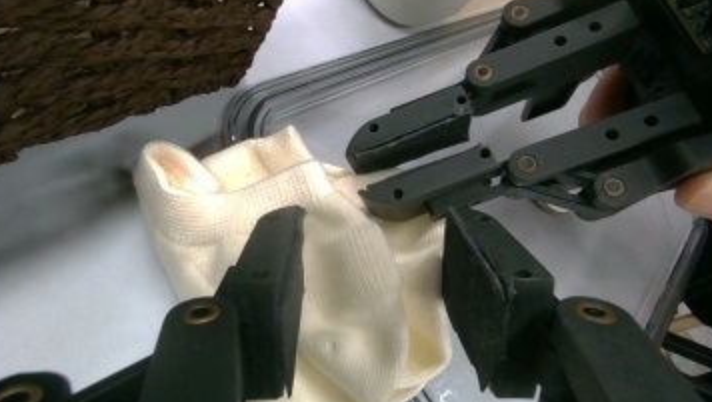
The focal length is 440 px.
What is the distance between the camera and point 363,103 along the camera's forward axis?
0.194 metres

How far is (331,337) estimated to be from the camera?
0.099m

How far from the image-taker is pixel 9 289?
10.4cm

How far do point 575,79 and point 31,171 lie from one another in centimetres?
16.4

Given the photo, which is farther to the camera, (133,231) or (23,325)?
(133,231)

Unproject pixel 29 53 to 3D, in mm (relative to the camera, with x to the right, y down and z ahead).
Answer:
(-71, -32, 91)

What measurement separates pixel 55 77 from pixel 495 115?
0.674 feet

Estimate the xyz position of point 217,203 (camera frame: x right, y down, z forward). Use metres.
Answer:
(-0.033, 0.000, 0.100)

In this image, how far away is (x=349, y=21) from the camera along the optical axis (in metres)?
0.212

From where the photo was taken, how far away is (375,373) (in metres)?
0.097

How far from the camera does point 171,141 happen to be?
14.1 centimetres

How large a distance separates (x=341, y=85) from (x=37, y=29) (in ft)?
0.394

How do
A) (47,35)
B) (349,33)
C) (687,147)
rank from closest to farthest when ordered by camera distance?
(47,35)
(687,147)
(349,33)

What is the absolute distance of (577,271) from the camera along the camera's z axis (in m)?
0.226

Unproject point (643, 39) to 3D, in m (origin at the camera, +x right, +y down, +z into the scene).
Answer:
(0.082, -0.046, 0.130)

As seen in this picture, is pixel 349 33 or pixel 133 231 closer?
pixel 133 231

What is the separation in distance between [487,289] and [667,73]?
0.101 meters

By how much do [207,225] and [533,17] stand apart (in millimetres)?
114

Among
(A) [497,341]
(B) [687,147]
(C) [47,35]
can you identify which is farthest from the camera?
(B) [687,147]

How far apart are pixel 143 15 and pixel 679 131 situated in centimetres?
14.3

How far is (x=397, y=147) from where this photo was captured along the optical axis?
133 millimetres

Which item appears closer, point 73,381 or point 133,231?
point 73,381

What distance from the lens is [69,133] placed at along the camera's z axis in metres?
0.119
